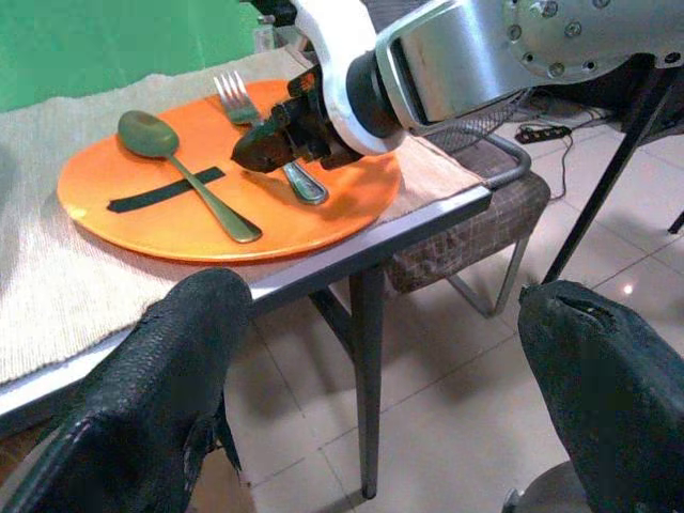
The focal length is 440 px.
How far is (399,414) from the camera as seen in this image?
855mm

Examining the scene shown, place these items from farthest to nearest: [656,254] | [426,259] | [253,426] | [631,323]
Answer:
1. [656,254]
2. [253,426]
3. [426,259]
4. [631,323]

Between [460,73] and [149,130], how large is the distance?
241mm

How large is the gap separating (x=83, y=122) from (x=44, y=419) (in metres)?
0.278

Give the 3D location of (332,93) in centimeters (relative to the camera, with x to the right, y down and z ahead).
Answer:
(-0.6, -8.1, 21.4)

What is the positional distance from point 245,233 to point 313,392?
690mm

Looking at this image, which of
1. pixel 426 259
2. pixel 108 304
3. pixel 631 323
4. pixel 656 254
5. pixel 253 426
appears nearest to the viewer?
pixel 631 323

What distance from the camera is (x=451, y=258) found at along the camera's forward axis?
721 mm

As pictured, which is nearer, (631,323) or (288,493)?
(631,323)

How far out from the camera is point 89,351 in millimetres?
214

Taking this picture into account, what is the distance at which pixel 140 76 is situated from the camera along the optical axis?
434 mm

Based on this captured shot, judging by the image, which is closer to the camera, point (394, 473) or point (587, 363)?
point (587, 363)

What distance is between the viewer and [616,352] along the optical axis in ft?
0.227

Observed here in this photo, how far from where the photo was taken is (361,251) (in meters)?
0.260

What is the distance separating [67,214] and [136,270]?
0.270 ft

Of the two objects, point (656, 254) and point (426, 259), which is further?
point (656, 254)

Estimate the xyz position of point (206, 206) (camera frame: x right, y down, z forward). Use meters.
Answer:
(-0.089, -0.033, 0.279)

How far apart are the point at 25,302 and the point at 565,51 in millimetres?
284

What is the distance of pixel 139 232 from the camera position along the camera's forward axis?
0.258m

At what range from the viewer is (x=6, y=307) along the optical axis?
0.232 meters

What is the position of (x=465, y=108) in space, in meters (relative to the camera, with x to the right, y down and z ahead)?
(0.051, -0.064, 0.185)

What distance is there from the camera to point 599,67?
168 millimetres

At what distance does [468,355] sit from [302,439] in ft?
1.261
